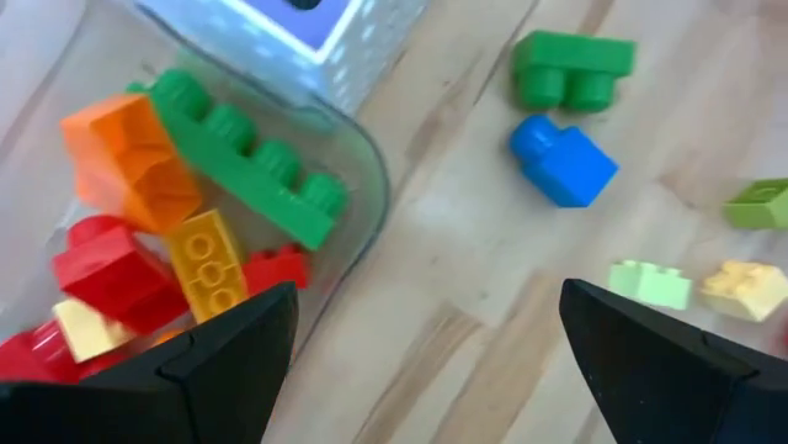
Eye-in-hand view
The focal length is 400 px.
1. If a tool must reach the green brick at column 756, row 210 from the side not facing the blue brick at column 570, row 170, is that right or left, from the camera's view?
Right.
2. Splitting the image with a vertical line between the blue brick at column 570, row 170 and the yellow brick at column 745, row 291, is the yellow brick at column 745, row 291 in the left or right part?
Right.
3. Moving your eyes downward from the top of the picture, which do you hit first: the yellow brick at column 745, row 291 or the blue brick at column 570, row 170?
The blue brick.
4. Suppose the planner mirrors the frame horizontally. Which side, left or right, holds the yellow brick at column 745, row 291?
Left.
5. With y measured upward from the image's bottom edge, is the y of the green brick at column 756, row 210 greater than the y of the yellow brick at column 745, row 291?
Yes.
